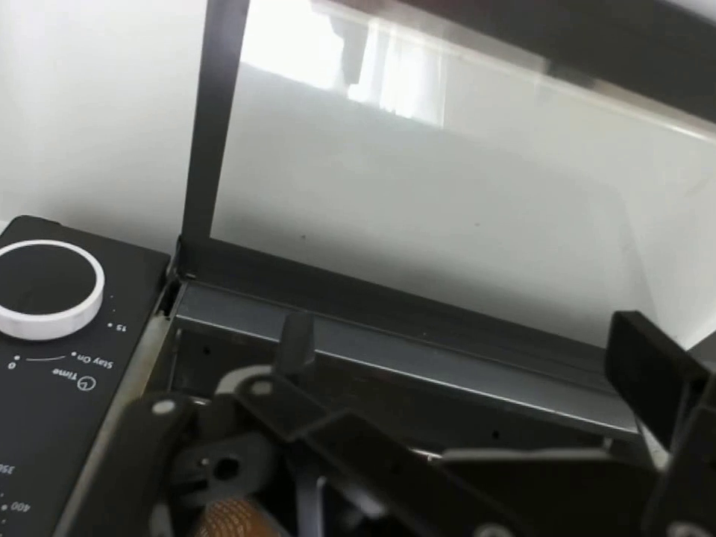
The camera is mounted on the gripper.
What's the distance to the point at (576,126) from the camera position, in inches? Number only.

7.7

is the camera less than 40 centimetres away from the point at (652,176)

yes

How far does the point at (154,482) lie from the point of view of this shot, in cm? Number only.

8.8

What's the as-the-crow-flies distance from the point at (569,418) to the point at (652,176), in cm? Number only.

14.0

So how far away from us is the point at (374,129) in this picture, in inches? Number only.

8.1

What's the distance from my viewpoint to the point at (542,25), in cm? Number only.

16.6

